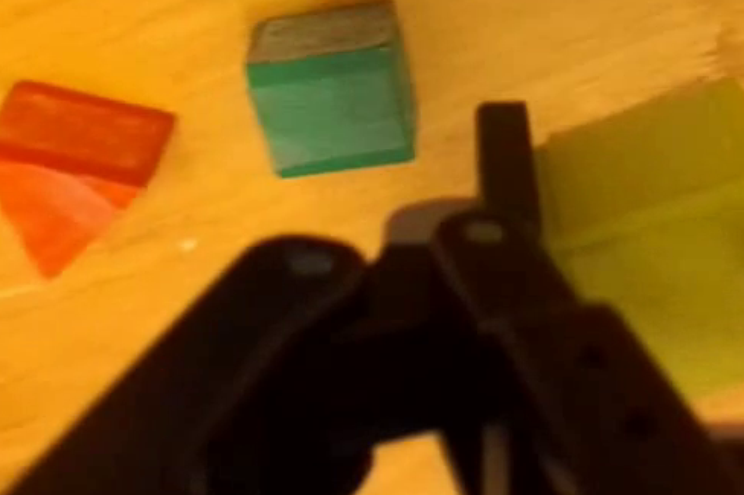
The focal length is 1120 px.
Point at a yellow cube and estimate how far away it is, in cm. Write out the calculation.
Pixel: (699, 256)
Edges: (635, 105), (732, 387)
Size in pixels = sqrt((732 - 635)^2 + (387 - 105)^2) = 298 px
True size: about 4.1 cm
Distance from the camera = focal length * true size / size in pixels = 1120 * 4.1 / 298 = 15.4 cm
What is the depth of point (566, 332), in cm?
9.8
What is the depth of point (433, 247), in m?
0.122
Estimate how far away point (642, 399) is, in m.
0.090
